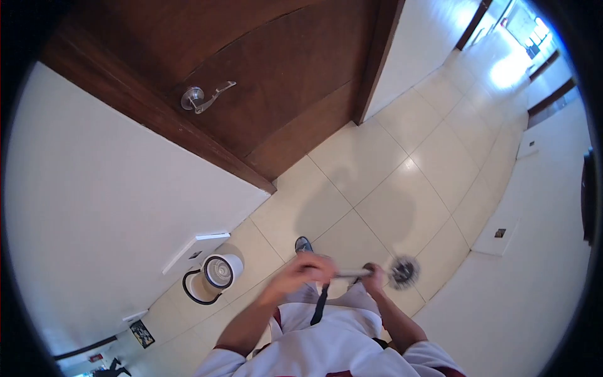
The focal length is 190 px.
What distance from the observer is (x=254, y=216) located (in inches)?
51.05

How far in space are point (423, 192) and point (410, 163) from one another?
23.6cm

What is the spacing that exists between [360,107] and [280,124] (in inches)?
28.23

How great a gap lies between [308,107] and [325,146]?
1.671 ft

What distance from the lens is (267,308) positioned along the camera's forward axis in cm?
32.4

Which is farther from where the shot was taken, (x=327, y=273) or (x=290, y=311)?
(x=290, y=311)

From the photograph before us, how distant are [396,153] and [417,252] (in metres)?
0.732

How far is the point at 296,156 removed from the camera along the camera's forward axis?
1272 millimetres

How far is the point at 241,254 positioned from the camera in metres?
1.289

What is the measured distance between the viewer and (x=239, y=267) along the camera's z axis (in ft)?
3.933

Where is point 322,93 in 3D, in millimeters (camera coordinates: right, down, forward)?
(95, -473, 801)

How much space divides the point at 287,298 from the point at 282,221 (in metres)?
0.700

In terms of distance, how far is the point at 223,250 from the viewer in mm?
1284

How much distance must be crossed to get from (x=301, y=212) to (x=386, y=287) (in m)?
0.810

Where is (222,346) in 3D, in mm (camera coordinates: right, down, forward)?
(-168, 318, 290)

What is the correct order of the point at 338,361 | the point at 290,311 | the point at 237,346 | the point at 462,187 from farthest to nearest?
the point at 462,187, the point at 290,311, the point at 237,346, the point at 338,361

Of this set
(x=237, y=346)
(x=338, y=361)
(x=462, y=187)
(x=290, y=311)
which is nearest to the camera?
(x=338, y=361)

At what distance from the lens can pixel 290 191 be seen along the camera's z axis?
50.83 inches

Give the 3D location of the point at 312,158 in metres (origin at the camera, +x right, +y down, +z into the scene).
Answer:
(0.074, -0.258, 1.320)

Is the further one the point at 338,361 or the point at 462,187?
the point at 462,187

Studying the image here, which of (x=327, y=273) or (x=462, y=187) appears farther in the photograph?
(x=462, y=187)

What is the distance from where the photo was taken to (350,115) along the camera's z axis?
1275mm

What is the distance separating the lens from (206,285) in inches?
48.69
